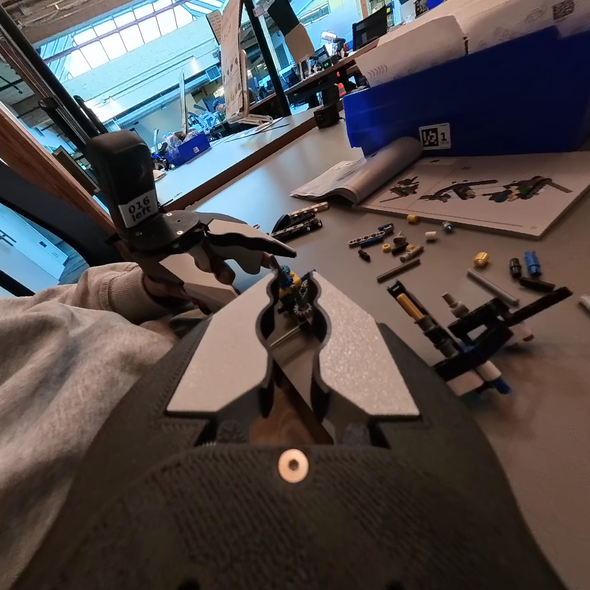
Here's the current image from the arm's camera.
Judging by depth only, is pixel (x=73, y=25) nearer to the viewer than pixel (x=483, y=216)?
No
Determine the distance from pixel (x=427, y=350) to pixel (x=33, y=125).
approx 7595 mm
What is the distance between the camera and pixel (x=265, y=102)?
About 3938 mm from the camera.
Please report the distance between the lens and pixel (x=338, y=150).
Looks like 553 mm.
